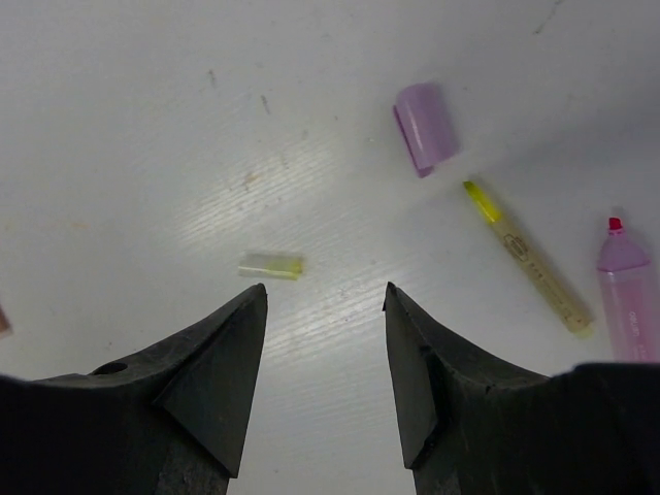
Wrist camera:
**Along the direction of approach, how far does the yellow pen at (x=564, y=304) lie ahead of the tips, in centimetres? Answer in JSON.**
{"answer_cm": 3.5}

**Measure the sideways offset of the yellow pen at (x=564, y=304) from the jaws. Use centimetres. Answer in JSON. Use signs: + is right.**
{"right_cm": 12.8}

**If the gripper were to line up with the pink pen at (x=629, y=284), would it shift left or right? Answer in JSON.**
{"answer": "right"}

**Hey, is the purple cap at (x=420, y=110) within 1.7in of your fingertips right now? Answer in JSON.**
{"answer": false}

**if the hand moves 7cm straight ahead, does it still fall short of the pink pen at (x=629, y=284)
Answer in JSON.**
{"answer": false}

